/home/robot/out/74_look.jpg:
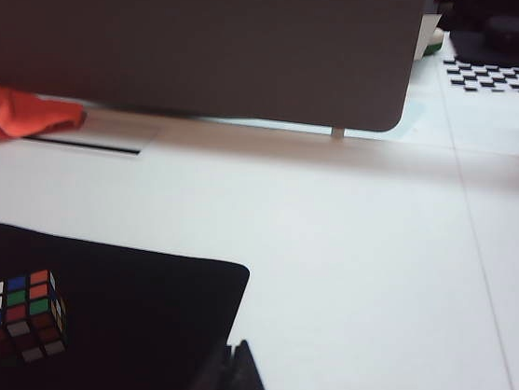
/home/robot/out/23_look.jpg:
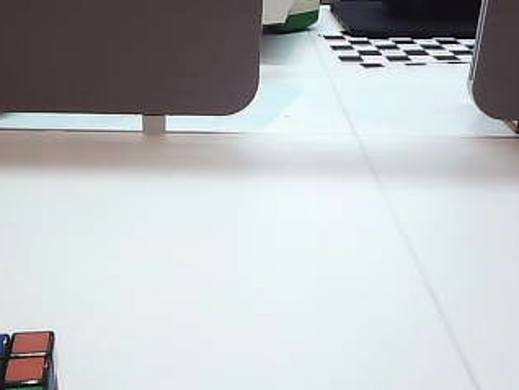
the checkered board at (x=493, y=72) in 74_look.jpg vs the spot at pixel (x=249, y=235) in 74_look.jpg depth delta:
17.6 in.
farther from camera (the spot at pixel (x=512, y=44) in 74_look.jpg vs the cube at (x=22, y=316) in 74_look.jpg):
The spot at pixel (x=512, y=44) in 74_look.jpg.
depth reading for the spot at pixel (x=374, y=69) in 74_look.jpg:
25.6 in.
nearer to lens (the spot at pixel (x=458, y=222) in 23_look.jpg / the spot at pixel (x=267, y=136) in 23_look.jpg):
The spot at pixel (x=458, y=222) in 23_look.jpg.
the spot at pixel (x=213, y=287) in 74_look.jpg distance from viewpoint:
18.7 in.
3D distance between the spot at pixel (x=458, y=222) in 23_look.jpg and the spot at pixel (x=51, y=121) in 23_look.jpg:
16.3 in.
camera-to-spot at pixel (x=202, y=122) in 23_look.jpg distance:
30.3 in.
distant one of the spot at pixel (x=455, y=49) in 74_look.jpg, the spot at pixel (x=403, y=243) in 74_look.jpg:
The spot at pixel (x=455, y=49) in 74_look.jpg.
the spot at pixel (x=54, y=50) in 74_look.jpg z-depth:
30.8 in.
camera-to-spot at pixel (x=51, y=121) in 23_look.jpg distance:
29.6 in.
